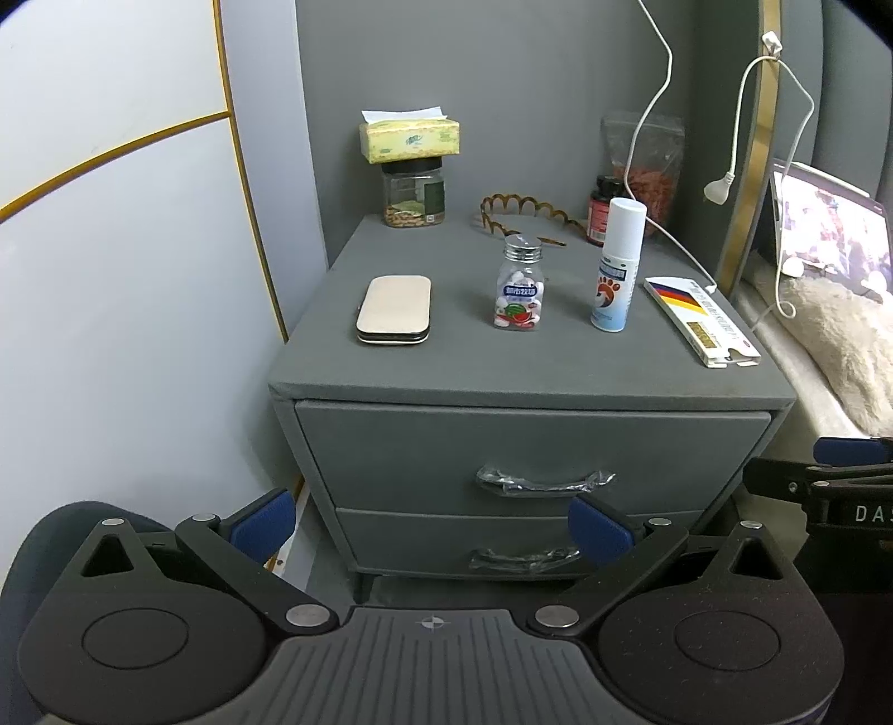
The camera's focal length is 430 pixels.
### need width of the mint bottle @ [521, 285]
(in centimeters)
I'd say 4.3 cm.

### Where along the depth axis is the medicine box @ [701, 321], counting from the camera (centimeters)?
That's 36.6 cm.

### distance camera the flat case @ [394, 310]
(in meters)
Roughly 0.391 m from the viewpoint.

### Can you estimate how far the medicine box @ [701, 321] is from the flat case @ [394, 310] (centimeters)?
Best guess: 31.6 cm.

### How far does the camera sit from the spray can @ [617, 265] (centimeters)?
The camera is 32.2 cm from the spray can @ [617, 265].

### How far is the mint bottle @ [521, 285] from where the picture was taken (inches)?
It's about 13.8 in away.

